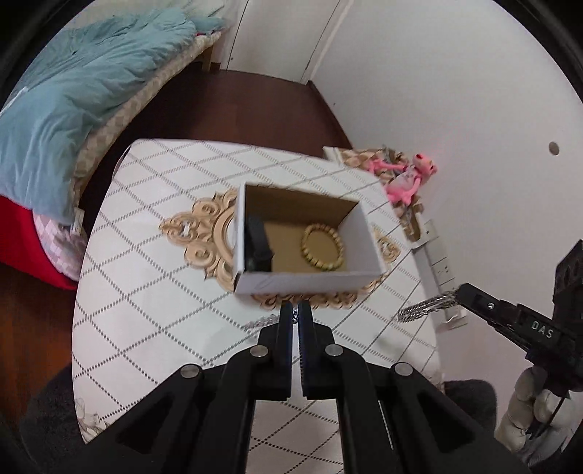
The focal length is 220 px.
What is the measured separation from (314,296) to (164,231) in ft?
0.729

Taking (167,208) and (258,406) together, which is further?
(167,208)

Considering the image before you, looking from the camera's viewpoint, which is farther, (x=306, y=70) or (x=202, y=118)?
(x=306, y=70)

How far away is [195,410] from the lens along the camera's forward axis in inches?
1.96

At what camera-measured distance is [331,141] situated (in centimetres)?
141.4

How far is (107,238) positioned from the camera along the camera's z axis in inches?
8.88

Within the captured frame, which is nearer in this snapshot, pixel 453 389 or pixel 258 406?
pixel 258 406

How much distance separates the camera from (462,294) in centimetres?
15.8

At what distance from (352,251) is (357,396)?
11.23 inches

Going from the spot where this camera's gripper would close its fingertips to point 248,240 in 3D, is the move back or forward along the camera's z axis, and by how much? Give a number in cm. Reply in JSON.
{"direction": "forward", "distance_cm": 12.4}

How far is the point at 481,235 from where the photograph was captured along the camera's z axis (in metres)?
0.566

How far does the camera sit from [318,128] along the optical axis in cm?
145.4

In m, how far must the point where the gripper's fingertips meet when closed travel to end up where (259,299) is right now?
0.146

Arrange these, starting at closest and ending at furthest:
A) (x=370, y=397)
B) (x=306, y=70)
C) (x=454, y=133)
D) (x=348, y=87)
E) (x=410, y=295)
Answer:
1. (x=370, y=397)
2. (x=410, y=295)
3. (x=454, y=133)
4. (x=348, y=87)
5. (x=306, y=70)

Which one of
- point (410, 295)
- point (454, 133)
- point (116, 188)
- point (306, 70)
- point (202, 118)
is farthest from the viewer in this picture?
point (306, 70)

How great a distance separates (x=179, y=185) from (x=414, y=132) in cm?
99.8

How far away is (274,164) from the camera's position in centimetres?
40.0

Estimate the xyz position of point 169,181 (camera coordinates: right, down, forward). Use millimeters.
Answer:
(-196, -105, 304)

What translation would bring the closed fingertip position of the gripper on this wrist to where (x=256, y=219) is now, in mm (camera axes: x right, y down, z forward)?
(-43, -67, 124)

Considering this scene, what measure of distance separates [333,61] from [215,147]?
188.6cm

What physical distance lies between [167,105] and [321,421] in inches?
65.33

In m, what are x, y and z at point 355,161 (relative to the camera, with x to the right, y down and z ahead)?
(0.268, -0.376, 0.897)

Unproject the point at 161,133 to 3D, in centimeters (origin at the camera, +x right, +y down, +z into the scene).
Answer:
(-70.8, -60.8, 93.0)

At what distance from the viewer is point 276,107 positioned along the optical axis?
142.8cm

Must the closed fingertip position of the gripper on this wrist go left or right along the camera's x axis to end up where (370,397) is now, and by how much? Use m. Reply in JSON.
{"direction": "right", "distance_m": 0.023}

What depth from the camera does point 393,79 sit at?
880mm

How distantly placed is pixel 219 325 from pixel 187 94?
1.668 meters
